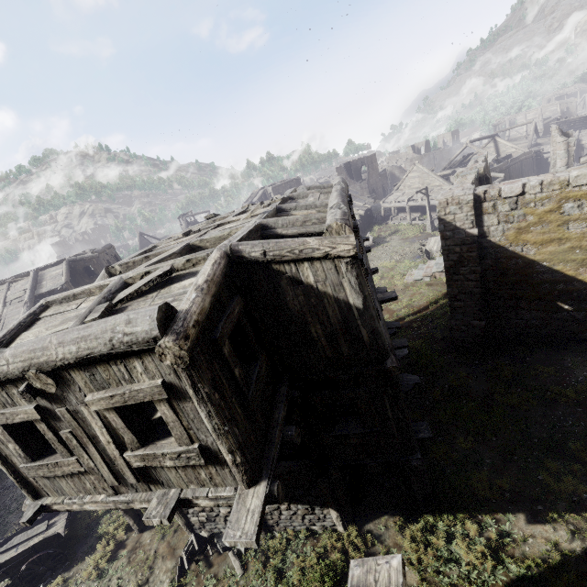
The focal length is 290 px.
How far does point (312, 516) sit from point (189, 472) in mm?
5276

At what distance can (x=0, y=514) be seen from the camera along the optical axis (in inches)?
538

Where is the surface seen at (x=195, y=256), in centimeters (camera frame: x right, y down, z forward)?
(-182, -69, 547)

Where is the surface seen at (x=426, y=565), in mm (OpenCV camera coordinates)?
(3066, 6247, 6742)

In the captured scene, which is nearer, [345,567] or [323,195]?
[345,567]

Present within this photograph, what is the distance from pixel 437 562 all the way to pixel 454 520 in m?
1.03

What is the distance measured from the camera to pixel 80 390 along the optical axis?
14.0 feet

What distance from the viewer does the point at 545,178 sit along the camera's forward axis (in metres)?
9.95

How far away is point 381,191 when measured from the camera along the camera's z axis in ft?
196

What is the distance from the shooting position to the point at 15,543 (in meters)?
10.5

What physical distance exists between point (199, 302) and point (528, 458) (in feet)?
33.6

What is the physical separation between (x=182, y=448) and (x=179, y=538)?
8.00 m

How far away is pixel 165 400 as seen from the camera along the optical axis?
3.99 m

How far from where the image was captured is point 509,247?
1136 cm

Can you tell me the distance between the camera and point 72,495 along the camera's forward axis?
5.42 metres

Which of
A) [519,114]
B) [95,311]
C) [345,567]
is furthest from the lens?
[519,114]

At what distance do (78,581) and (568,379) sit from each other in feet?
58.2

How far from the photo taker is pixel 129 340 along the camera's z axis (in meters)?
3.65

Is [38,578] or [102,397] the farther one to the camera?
[38,578]

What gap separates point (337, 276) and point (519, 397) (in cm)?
1008

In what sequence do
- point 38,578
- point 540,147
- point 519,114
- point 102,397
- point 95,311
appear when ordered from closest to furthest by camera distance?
point 102,397 < point 95,311 < point 38,578 < point 540,147 < point 519,114

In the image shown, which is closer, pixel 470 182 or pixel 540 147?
pixel 470 182

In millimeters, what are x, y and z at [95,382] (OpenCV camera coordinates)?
(-2796, 1265, 4152)
